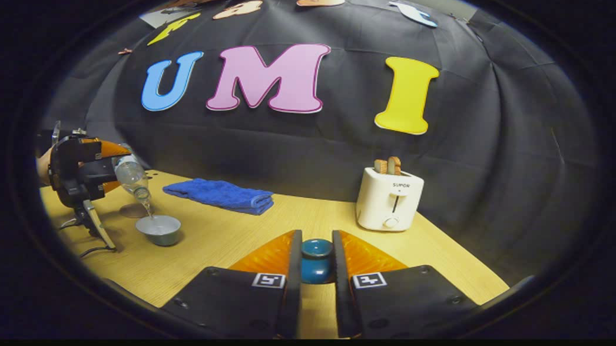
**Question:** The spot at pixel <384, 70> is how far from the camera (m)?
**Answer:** 0.473

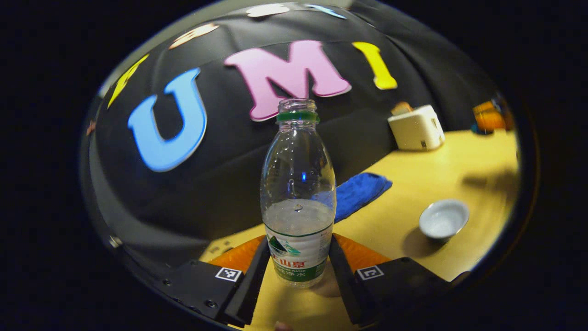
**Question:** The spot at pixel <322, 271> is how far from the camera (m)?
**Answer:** 0.117

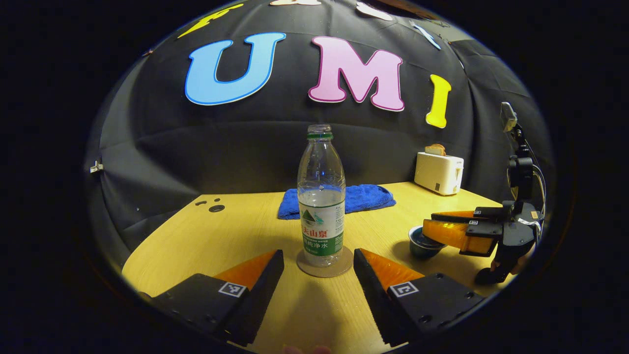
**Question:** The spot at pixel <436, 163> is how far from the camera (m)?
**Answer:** 0.468

